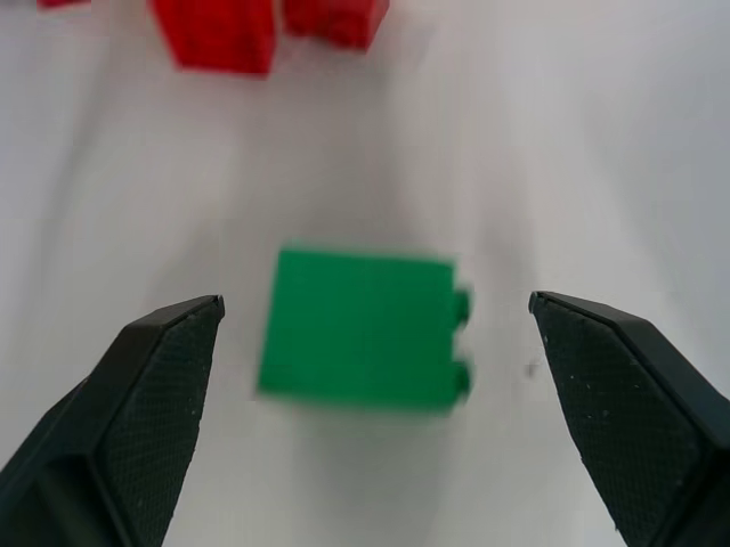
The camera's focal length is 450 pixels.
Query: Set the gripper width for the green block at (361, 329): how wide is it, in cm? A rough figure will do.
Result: 4 cm
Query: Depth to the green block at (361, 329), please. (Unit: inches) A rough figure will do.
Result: 4 in
